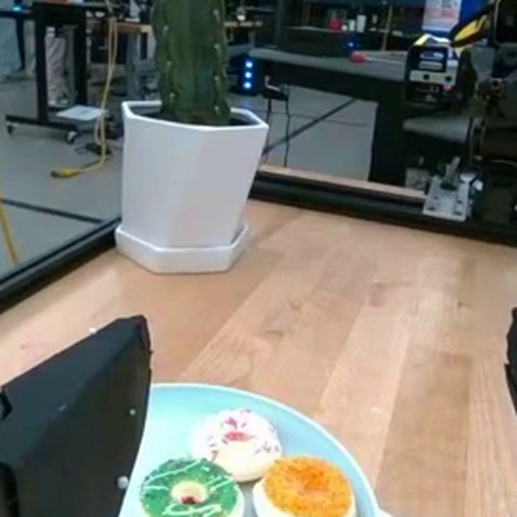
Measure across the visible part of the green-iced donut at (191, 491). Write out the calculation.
True span ≈ 4.6 cm
Edges: (142, 495), (239, 495)
Apparent span = 239 - 142 = 97 px
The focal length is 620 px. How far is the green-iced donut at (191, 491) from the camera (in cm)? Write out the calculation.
Depth = focal length × true span / apparent span = 620 × 4.6 / 97 = 29.4 cm
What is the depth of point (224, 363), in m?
0.438
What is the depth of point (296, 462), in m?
0.314
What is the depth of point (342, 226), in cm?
73.6
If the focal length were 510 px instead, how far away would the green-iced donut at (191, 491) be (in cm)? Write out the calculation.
Depth = focal length × true span / apparent span = 510 × 4.6 / 97 = 24.2 cm
